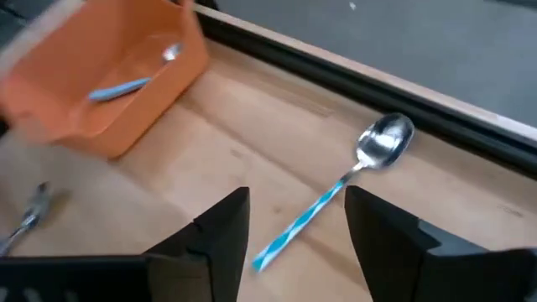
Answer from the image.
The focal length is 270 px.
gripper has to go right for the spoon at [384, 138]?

yes

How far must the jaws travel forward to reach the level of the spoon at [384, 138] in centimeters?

12.1

